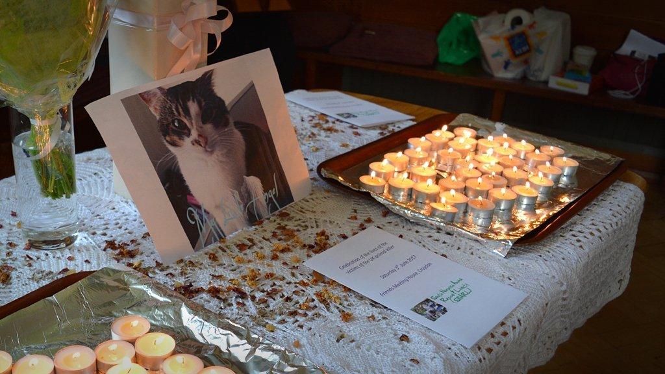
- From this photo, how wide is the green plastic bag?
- I'd estimate 0.18 m.
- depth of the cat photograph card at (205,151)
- It's about 1.25 m away.
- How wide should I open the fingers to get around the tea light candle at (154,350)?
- It measures about 0.04 m.
